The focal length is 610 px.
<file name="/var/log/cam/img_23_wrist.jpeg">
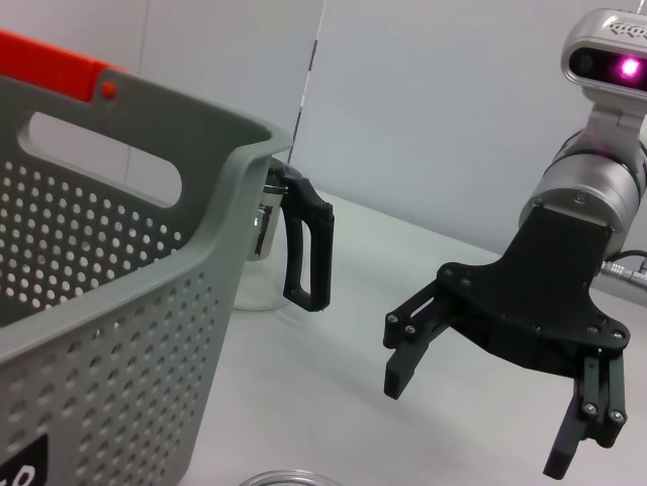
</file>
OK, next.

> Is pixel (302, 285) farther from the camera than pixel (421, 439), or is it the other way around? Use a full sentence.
In terms of distance to the camera, between pixel (302, 285) and pixel (421, 439) the larger belongs to pixel (302, 285).
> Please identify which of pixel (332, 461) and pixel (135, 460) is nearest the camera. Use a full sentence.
Of pixel (332, 461) and pixel (135, 460), the one in front from the camera's view is pixel (135, 460).
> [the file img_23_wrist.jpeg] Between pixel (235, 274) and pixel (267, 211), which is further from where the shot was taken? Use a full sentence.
Seen from the camera, of pixel (267, 211) and pixel (235, 274) the further one is pixel (267, 211).
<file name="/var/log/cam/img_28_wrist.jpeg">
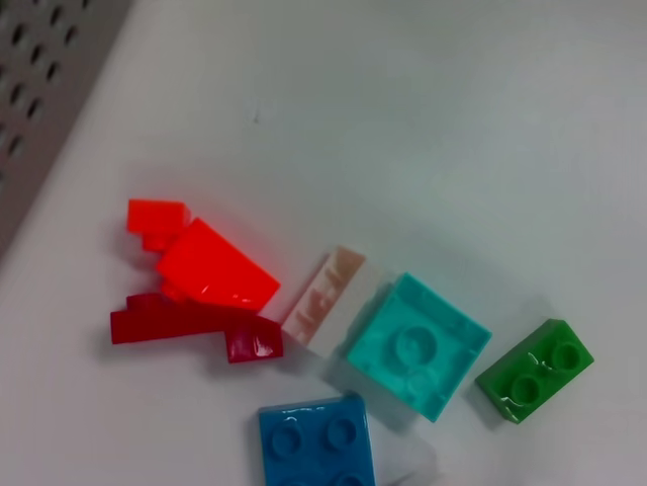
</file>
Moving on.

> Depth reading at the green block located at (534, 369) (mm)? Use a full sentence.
In this image, the depth of the green block located at (534, 369) is roughly 186 mm.
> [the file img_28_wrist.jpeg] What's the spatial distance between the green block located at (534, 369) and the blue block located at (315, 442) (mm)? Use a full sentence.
In the real scene, the green block located at (534, 369) and the blue block located at (315, 442) are separated by 69 mm, point to point.
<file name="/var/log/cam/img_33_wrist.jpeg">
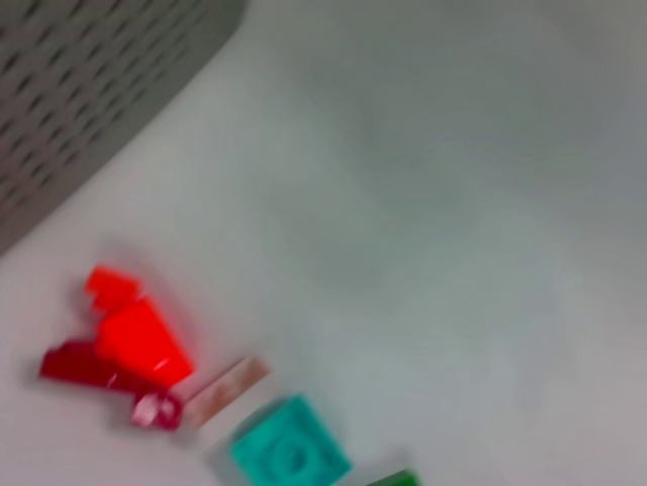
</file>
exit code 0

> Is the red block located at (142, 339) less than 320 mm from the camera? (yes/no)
yes
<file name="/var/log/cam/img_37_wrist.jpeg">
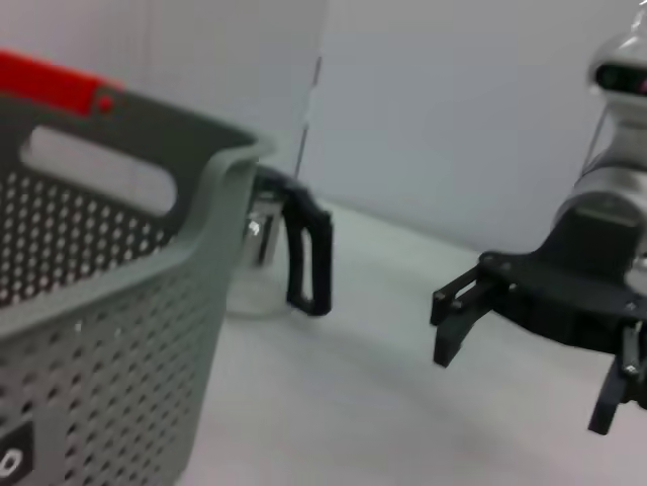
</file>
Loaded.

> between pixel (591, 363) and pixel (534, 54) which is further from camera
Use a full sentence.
Checking pixel (591, 363) against pixel (534, 54), the farther from the camera turns out to be pixel (534, 54).
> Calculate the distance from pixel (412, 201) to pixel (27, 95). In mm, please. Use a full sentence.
In the real scene, pixel (412, 201) and pixel (27, 95) are separated by 622 mm, point to point.
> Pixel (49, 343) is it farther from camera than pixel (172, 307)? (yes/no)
no
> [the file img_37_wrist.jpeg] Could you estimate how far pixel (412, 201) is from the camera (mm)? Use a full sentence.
Pixel (412, 201) is at a depth of 904 mm.
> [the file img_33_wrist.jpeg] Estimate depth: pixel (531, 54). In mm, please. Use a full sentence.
The range from the camera to pixel (531, 54) is 281 mm.
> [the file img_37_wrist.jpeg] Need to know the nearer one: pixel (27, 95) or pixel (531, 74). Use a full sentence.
From the camera's viewpoint, the closer of pixel (27, 95) and pixel (531, 74) is pixel (27, 95).
